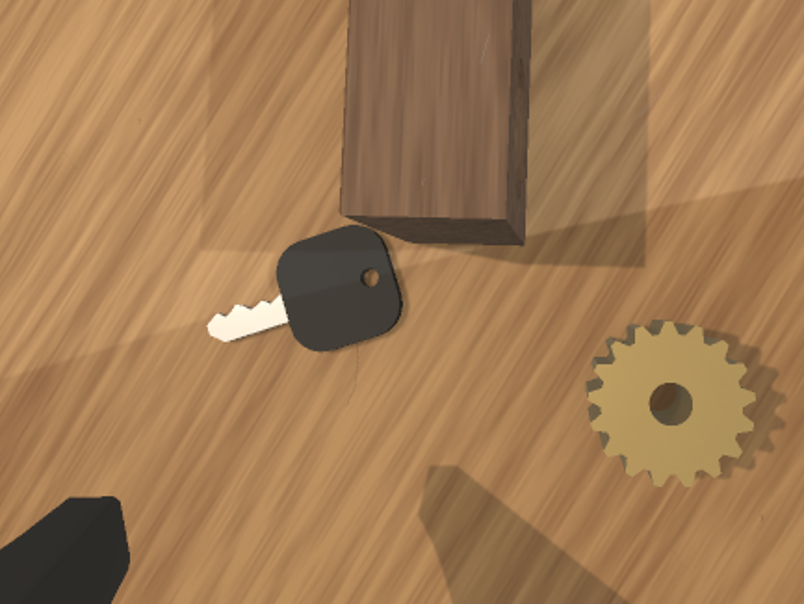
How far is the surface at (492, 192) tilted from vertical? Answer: 90 degrees
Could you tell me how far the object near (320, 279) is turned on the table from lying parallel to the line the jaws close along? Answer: 17 degrees
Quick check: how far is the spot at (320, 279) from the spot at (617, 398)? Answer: 3 inches
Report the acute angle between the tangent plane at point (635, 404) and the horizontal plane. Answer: 0 degrees
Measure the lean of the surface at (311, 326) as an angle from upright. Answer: 90 degrees
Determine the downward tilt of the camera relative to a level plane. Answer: 78 degrees
